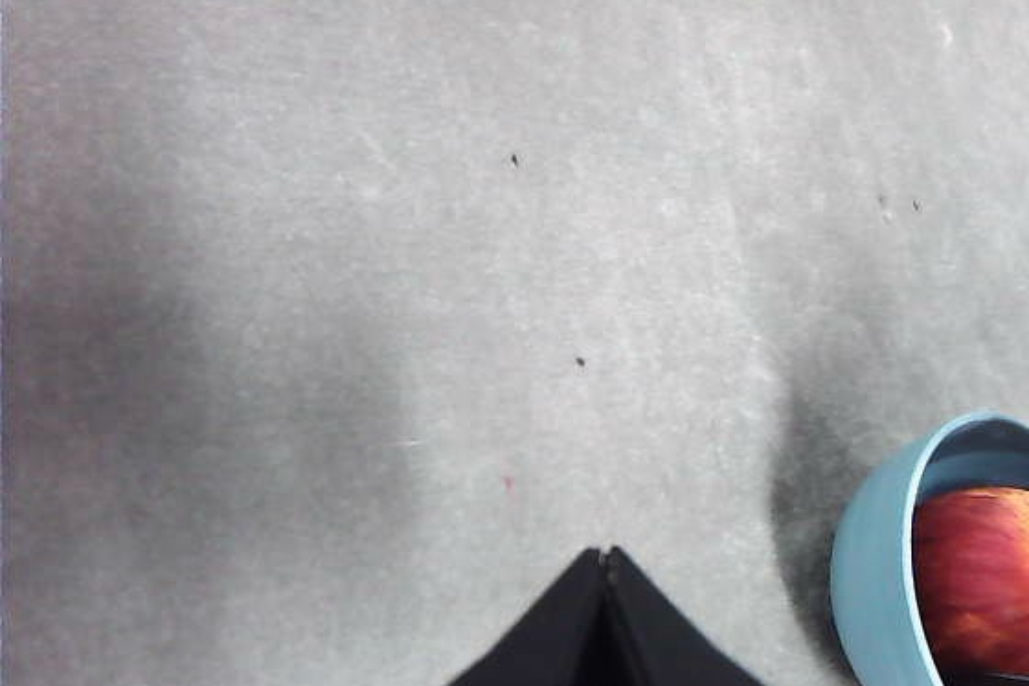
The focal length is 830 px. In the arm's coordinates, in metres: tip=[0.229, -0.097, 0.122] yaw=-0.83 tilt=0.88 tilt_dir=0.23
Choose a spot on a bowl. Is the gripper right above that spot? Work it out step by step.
Bowl: pixel (978, 449)
Going straight down, the gripper lands at: (381, 665)
Offset right in the picture ≈ 0.201 m
Offset up in the picture ≈ 0.079 m
Picture right, in the arm's axes = (cos(yaw), sin(yaw)) = (cos(-0.83), sin(-0.83)) = (0.675, -0.738)
Picture up, in the arm's axes = (-sin(yaw), cos(yaw)) = (0.738, 0.675)
Move = offset right · picture right + offset up · picture up = 0.201 · (0.675, -0.738) + 0.079 · (0.738, 0.675) = (0.194, -0.095) m
New position = tip + move = (0.229, -0.097) + (0.194, -0.095) = (0.423, -0.192) m
Distance to move = √(0.194² + (-0.095)²) = 0.216 m
Lined up (within 0.02 m)? 0.216 ≥ 0.02, so no
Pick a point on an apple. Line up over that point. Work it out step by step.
Apple: pixel (1015, 580)
Going straight down, the gripper lands at: (381, 665)
Offset right in the picture ≈ 0.175 m
Offset up in the picture ≈ 0.027 m
Picture right, in the arm's axes = (cos(yaw), sin(yaw)) = (cos(-0.83), sin(-0.83)) = (0.675, -0.738)
Picture up, in the arm's axes = (-sin(yaw), cos(yaw)) = (0.738, 0.675)
Move = offset right · picture right + offset up · picture up = 0.175 · (0.675, -0.738) + 0.027 · (0.738, 0.675) = (0.138, -0.111) m
New position = tip + move = (0.229, -0.097) + (0.138, -0.111) = (0.367, -0.208) m
Distance to move = √(0.138² + (-0.111)²) = 0.177 m
Lined up before the move (within 0.02 m)? 0.177 ≥ 0.02, so no
